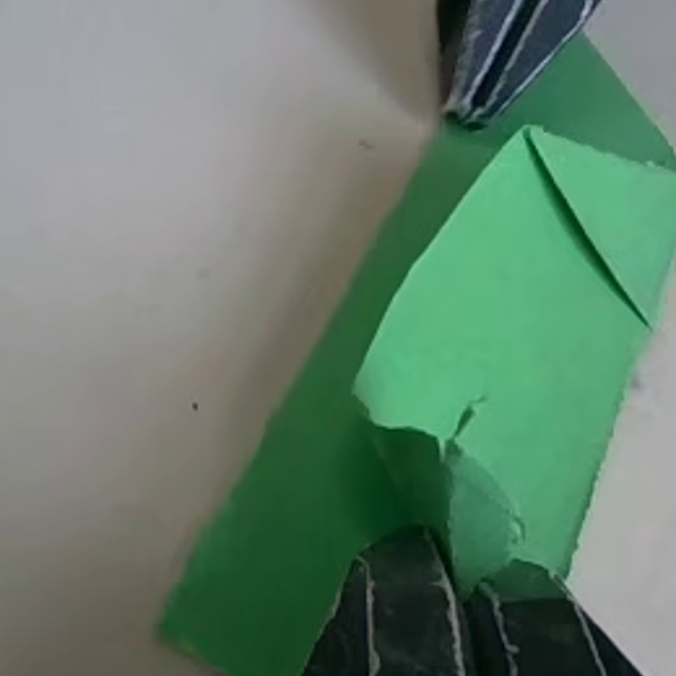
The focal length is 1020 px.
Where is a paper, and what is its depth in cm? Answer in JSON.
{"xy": [315, 495], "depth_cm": 10.4}
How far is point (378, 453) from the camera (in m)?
0.109
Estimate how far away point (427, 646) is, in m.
0.076
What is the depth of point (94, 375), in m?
0.101
